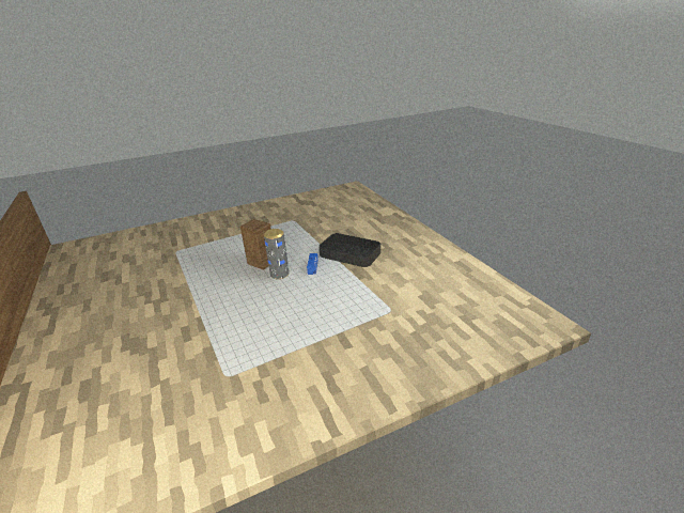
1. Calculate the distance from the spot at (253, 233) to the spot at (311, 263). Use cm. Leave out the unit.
17.8
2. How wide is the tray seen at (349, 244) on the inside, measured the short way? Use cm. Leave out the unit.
10.0
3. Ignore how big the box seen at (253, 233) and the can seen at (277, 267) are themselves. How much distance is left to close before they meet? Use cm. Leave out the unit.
3.2
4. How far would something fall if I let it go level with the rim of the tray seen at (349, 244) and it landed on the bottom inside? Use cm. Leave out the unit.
2.9
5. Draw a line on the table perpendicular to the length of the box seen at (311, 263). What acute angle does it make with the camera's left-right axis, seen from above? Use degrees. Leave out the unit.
3
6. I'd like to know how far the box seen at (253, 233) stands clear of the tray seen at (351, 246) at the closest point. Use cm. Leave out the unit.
13.0
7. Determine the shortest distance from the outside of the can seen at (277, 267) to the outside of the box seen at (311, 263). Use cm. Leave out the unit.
5.2
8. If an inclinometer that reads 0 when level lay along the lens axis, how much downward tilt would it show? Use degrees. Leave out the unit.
30
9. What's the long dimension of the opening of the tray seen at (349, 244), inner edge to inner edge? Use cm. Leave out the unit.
16.1
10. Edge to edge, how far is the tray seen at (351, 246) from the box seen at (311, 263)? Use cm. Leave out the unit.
2.0
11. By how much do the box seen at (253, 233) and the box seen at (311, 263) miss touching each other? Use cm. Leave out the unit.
10.1
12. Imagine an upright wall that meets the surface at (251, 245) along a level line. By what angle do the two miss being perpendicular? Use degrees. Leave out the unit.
90
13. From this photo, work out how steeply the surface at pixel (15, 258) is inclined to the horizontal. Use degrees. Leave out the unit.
90
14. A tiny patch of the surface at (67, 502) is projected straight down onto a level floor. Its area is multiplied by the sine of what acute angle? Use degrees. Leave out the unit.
90
